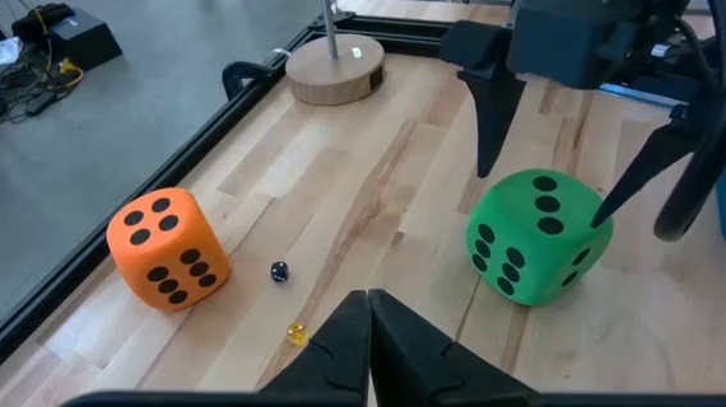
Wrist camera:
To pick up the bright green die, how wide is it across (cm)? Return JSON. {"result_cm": 10.2}
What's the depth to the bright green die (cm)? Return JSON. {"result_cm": 28.5}
